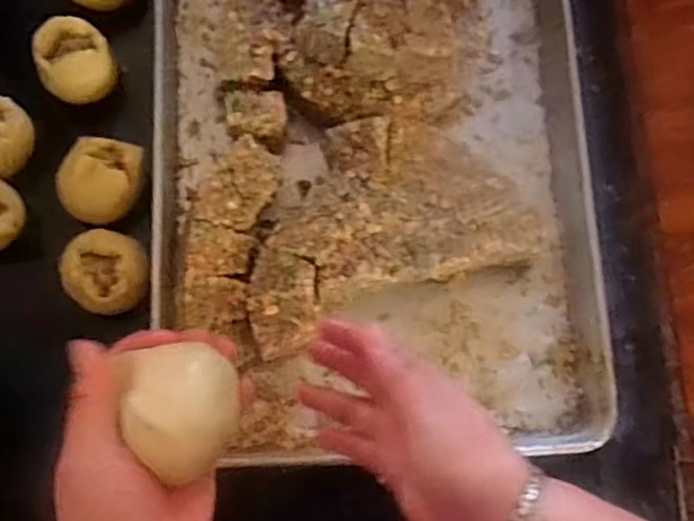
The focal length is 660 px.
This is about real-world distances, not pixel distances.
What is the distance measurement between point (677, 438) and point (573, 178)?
256 millimetres

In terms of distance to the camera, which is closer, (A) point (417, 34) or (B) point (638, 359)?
(A) point (417, 34)

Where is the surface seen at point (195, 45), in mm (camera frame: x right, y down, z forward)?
(-157, -221, 684)

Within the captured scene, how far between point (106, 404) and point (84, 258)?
0.274 metres

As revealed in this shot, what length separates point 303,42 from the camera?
2.028 ft

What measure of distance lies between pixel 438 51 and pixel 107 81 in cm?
31.9

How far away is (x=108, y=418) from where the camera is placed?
331 millimetres

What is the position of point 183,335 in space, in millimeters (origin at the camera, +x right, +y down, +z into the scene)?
(-93, 42, 366)

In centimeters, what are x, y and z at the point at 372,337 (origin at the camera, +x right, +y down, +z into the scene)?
(1.3, 4.1, 34.8)

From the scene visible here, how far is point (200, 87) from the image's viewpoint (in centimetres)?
67.3

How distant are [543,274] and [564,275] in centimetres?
2.0

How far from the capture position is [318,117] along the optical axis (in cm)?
64.5

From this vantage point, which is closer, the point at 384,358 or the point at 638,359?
the point at 384,358

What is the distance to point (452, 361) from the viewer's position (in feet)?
2.022

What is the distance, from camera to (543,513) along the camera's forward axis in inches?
12.49

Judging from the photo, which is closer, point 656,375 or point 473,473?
point 473,473

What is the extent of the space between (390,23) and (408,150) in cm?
11.0

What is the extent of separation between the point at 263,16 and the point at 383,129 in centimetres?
16.6

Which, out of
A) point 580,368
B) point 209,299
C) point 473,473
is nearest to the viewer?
point 473,473

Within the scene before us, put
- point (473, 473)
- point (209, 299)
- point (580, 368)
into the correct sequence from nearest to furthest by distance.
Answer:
point (473, 473), point (209, 299), point (580, 368)

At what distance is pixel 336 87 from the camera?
0.628m

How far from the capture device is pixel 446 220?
1.972 feet

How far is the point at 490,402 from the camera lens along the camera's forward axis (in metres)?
0.609
